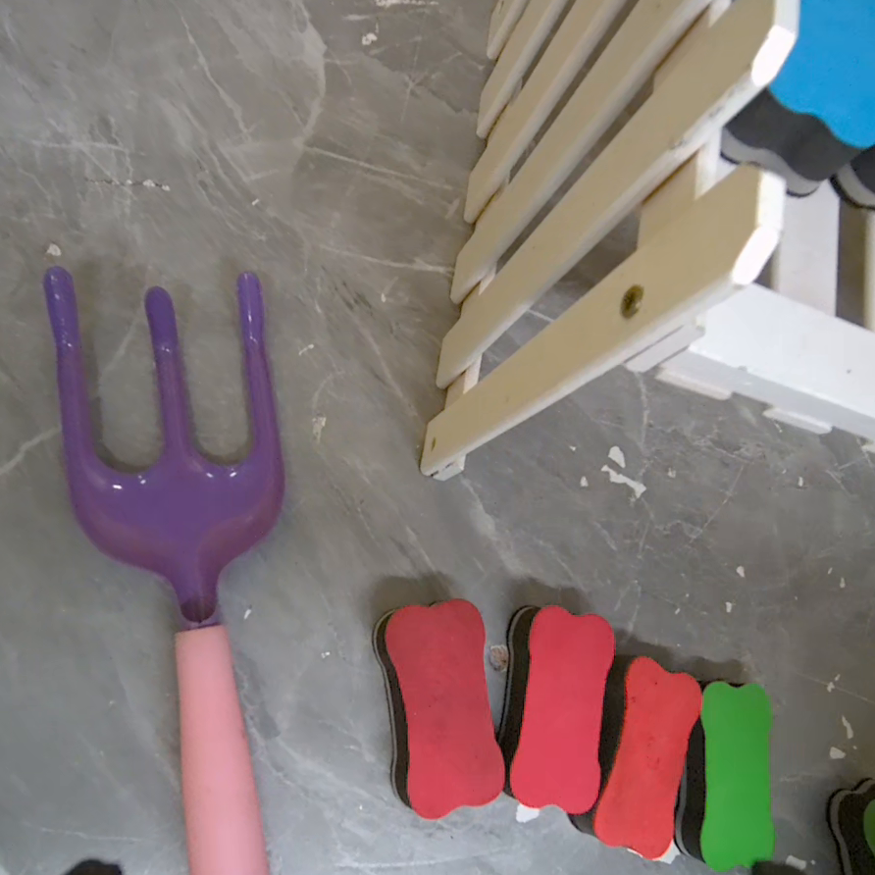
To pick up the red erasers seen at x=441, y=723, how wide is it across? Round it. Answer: Approximately 4 centimeters.
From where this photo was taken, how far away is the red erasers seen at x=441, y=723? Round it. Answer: Approximately 24 centimeters.
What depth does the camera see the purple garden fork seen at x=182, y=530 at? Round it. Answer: Approximately 23 centimeters.
